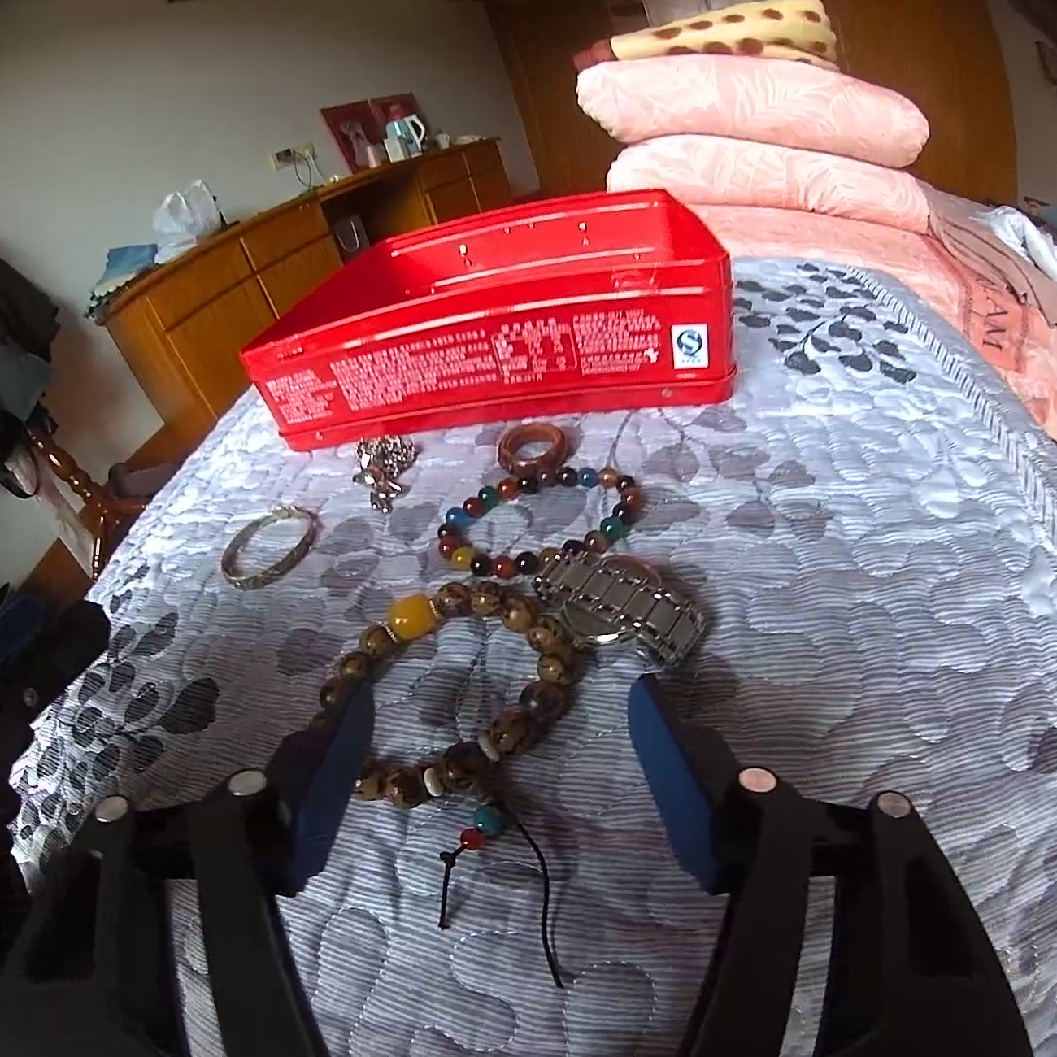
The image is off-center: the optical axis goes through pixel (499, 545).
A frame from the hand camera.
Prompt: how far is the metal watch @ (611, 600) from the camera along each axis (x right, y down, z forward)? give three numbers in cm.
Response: (3.1, 1.3, 13.5)

